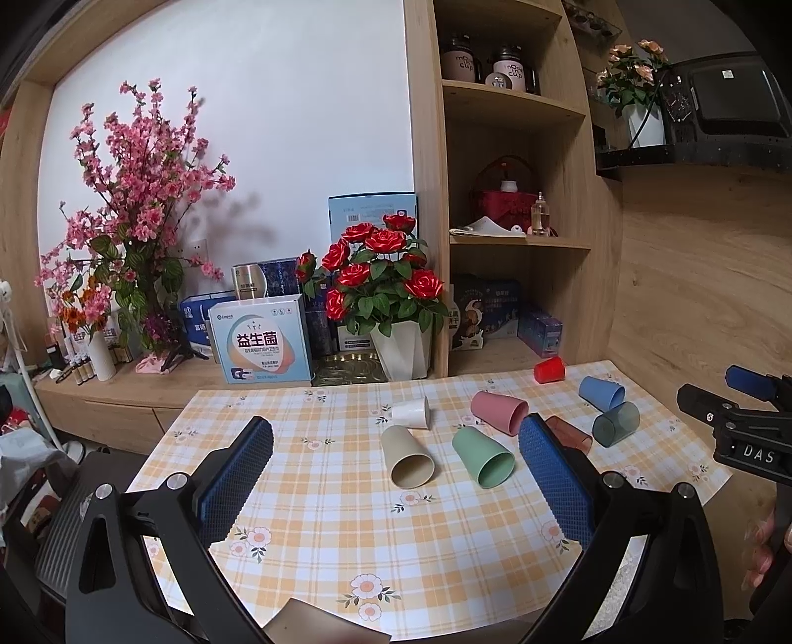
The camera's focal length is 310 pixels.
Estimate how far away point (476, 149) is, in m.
0.876
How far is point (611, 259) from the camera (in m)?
0.686
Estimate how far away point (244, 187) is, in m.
0.892
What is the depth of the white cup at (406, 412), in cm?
60.4
